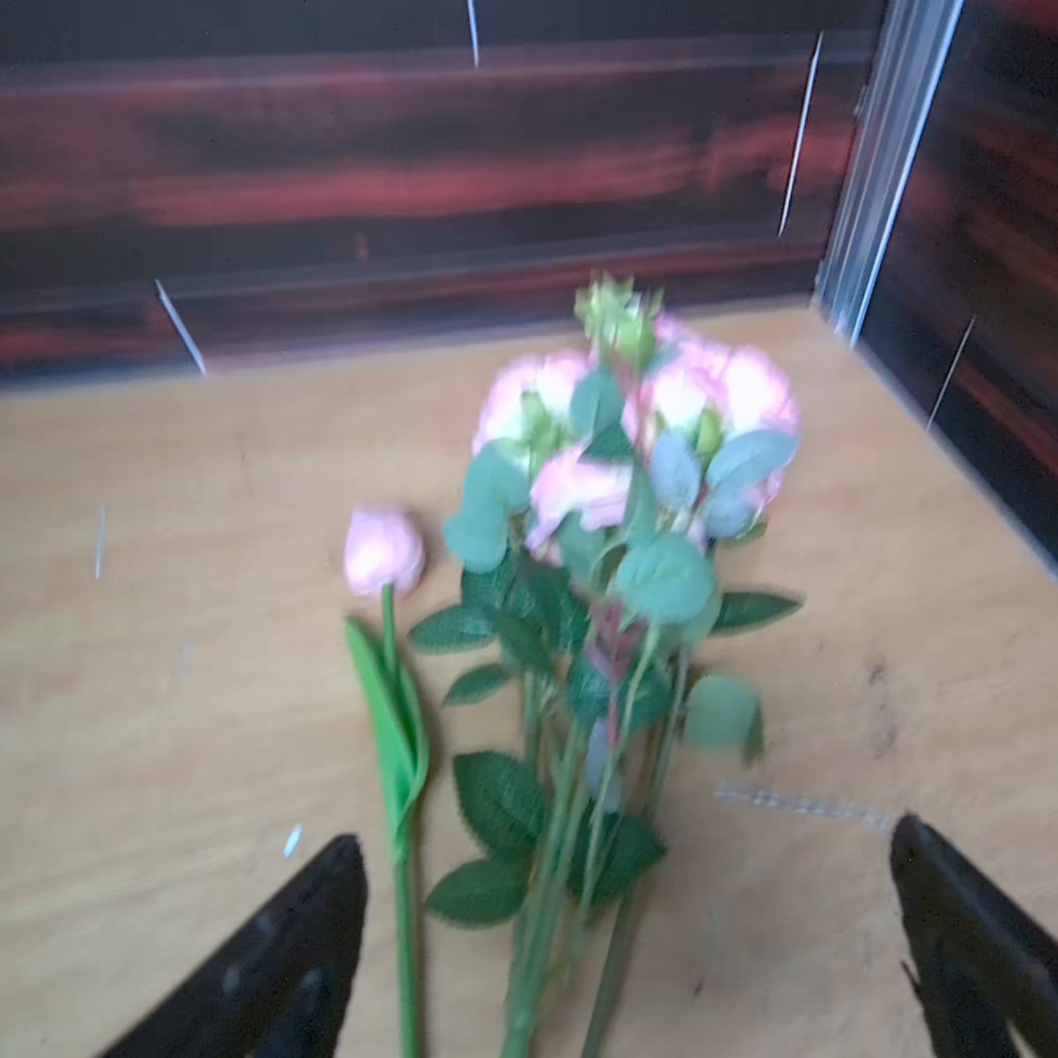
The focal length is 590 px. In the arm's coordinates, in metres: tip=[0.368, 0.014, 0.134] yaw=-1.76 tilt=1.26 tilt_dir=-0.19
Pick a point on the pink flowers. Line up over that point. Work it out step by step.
Pink flowers: at (630, 439)
Going straight down, the gripper lands at: (614, 1010)
Error right in the image ≈ 0.004 m
Error up in the image ≈ 0.164 m
Image right, in the arm's axes = (cos(yaw), sin(yaw)) = (cos(-1.76), sin(-1.76)) = (-0.188, -0.982)
Image up, in the arm's axes = (-sin(yaw), cos(yaw)) = (0.982, -0.188)
Move = error right * image right + error up * image up = 0.004 * (-0.188, -0.982) + 0.164 * (0.982, -0.188) = (0.160, -0.035) m
New position = tip + move = (0.368, 0.014) + (0.160, -0.035) = (0.528, -0.021) m
Distance to move = sqrt(0.160^2 + (-0.035)^2) = 0.164 m
Lined up before moving (within 0.02 m)? 0.164 >= 0.02, so no
